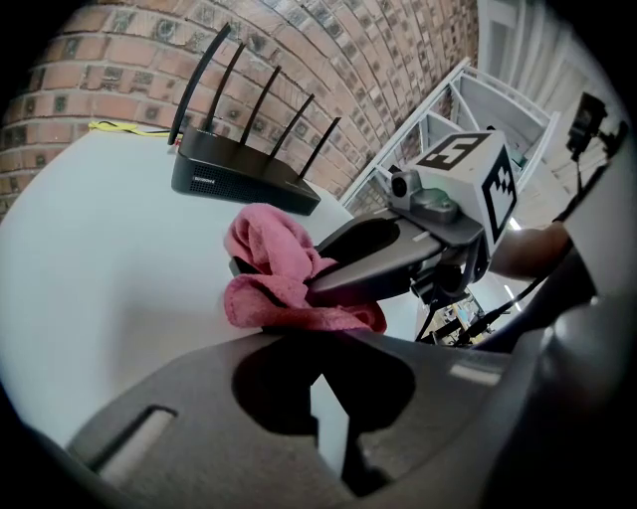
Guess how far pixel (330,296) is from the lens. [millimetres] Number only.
102
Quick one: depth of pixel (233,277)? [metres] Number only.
0.116
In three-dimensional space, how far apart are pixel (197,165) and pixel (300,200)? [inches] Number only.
6.7
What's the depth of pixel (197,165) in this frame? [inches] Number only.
4.8
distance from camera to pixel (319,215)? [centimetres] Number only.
37.2
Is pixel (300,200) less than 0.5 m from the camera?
Yes.
